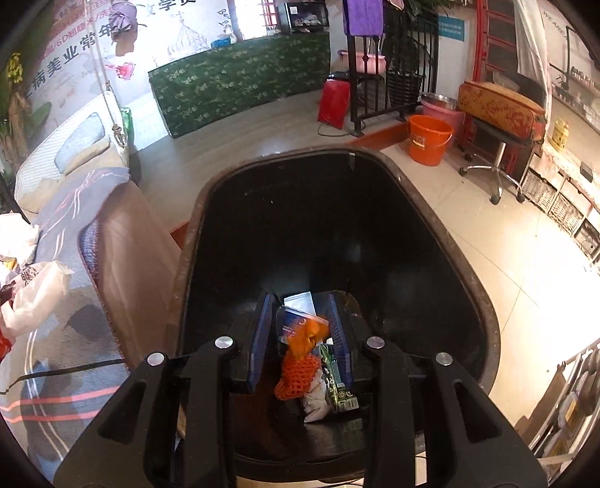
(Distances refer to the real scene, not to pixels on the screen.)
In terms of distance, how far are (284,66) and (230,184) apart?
2367 mm

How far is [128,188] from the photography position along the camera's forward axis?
0.242 m

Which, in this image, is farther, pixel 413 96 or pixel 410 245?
pixel 413 96

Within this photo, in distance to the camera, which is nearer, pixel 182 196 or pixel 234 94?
pixel 182 196

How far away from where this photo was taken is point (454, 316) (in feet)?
0.430

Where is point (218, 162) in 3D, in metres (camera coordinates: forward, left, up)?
(1.260, 0.502, 0.488)

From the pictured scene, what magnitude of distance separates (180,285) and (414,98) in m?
1.949

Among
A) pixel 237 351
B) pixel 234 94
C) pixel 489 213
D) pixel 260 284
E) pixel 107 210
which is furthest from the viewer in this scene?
pixel 234 94

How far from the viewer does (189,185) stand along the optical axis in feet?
3.764

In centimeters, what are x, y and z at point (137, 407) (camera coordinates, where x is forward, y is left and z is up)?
(4.4, 5.2, -5.1)

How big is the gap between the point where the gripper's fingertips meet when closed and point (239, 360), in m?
0.062

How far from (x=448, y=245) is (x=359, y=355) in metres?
0.119

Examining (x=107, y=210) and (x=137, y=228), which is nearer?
(x=107, y=210)

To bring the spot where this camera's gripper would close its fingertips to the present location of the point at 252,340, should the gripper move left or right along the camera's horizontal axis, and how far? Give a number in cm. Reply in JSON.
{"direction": "left", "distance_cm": 2.1}

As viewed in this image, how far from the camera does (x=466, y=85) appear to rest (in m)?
0.789

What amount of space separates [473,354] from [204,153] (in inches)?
65.00

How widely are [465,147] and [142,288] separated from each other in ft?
6.392

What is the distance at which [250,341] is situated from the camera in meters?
0.082

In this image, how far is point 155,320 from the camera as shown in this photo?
0.637ft

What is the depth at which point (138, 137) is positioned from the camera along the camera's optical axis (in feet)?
5.968

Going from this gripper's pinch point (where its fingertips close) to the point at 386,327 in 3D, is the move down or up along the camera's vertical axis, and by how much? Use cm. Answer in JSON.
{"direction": "down", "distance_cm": 7.1}

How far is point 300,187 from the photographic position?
0.287 m

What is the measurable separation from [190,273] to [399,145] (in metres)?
1.642

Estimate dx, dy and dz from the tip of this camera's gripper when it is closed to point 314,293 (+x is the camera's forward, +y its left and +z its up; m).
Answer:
(0.338, -0.022, -0.064)

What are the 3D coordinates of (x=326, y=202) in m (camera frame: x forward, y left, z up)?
(0.303, -0.031, 0.055)

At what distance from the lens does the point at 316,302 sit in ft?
1.490

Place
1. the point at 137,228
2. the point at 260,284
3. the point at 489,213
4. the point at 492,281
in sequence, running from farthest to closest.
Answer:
the point at 489,213, the point at 492,281, the point at 260,284, the point at 137,228
